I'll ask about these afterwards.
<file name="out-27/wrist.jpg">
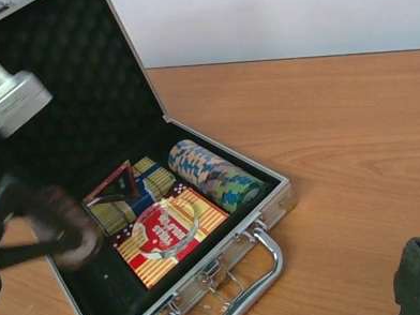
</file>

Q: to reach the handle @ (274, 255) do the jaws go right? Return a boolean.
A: true
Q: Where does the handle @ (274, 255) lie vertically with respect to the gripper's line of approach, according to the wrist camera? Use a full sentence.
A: The gripper-frame vertical offset from the gripper line to the handle @ (274, 255) comes out to 0.187 metres down.
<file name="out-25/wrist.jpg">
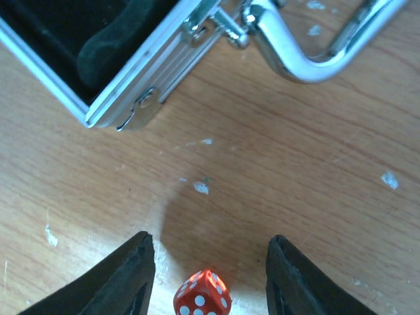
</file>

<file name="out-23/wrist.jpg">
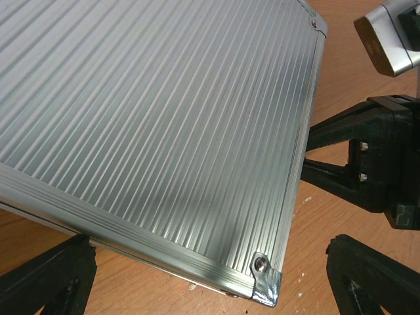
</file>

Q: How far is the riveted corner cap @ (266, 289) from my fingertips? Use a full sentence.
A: Right now, the riveted corner cap @ (266, 289) is 0.034 metres from the gripper tips.
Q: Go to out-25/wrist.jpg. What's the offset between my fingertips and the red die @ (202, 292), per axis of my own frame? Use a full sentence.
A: In the end effector's own frame, reaching the red die @ (202, 292) takes a move of 0.004 metres to the left, 0.008 metres down and 0.014 metres back.
